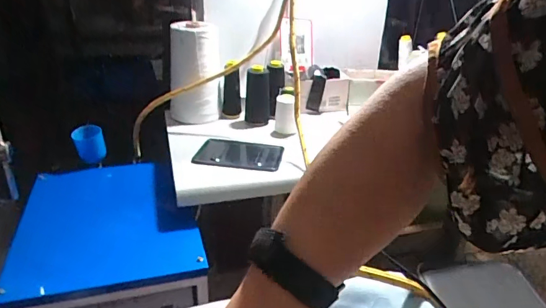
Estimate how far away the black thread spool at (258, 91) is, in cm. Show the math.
Edge pixels: (259, 65), (256, 126)
Real size ≈ 19.5 cm
Size in pixels = √((259 - 256)² + (126 - 65)²) = 61 px
Focal length ≈ 420 px
Depth = focal length · real size / size in pixels = 420 · 19.5 / 61 = 134.3 cm
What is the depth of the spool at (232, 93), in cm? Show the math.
Edge pixels: (234, 60), (230, 118)
Real size ≈ 18.3 cm
Size in pixels = √((234 - 230)² + (118 - 60)²) = 58 px
Depth = focal length · real size / size in pixels = 420 · 18.3 / 58 = 132.5 cm
